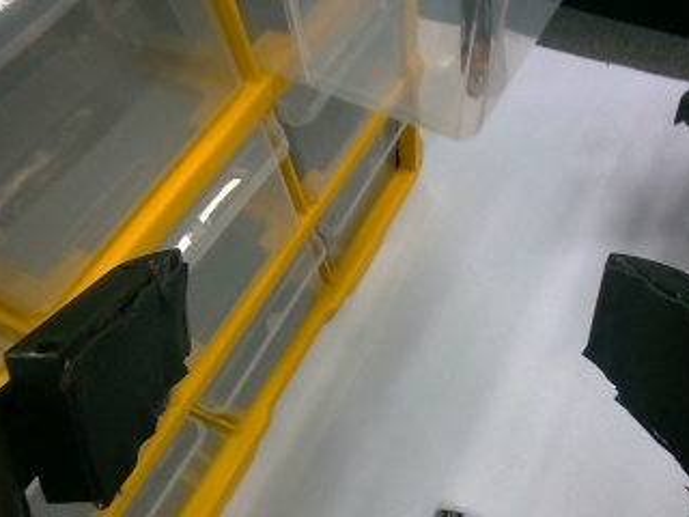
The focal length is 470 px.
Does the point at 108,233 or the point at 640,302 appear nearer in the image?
the point at 640,302

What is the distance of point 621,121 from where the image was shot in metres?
0.42

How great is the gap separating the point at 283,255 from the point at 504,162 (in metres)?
0.25

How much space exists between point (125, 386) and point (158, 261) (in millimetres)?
25

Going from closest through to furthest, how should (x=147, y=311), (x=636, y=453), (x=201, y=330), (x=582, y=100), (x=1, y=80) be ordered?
(x=147, y=311)
(x=1, y=80)
(x=201, y=330)
(x=636, y=453)
(x=582, y=100)

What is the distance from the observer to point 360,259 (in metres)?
0.36

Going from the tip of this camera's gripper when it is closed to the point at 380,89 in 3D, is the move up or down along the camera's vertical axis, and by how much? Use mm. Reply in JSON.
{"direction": "up", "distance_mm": 66}

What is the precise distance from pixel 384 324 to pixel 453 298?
5.7cm

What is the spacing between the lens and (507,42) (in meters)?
0.14

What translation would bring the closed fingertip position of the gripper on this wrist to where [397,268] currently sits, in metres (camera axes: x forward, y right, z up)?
(0.266, 0.033, 0.000)

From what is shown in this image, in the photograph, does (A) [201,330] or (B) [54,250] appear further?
(A) [201,330]

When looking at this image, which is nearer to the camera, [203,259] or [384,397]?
[203,259]

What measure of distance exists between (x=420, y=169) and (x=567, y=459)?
10.05 inches

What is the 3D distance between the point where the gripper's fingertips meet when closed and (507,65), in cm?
9.5

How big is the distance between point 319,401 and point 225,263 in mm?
159

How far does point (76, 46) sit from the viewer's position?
12.4 centimetres

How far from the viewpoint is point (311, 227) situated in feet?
0.90

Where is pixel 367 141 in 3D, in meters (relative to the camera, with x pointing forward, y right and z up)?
(0.297, 0.014, 0.074)

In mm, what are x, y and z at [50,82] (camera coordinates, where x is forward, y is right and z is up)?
(122, -77, 46)

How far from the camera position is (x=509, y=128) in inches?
17.01

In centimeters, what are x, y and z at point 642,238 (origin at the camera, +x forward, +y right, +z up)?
(36.5, 23.5, 1.6)

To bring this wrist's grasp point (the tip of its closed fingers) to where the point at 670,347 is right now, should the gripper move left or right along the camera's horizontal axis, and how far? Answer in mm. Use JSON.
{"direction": "right", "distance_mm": 42}

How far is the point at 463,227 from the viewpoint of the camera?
390 millimetres

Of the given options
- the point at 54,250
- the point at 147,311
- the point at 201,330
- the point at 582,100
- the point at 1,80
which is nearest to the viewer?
the point at 147,311

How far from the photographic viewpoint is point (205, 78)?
0.17 meters

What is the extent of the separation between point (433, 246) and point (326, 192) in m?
0.14

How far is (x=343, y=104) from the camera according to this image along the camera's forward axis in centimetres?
26.1
